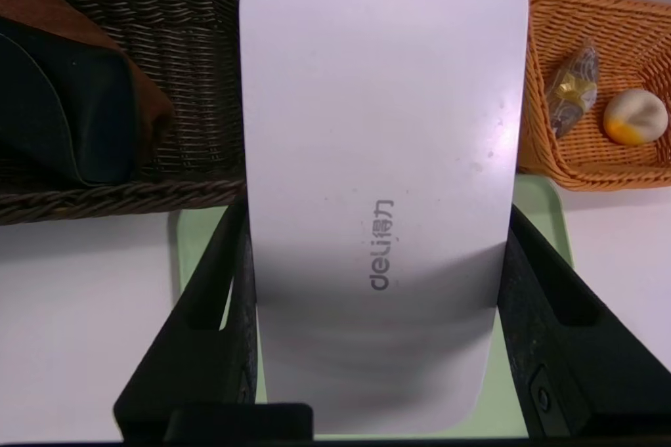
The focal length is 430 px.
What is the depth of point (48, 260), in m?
0.30
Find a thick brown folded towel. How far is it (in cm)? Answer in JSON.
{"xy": [50, 14], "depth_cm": 25.2}
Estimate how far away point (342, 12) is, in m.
0.09
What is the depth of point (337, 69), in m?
0.09
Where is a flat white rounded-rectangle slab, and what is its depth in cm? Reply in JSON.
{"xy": [379, 138], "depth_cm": 9.8}
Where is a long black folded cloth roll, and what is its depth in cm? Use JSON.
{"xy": [18, 98], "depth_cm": 21.0}
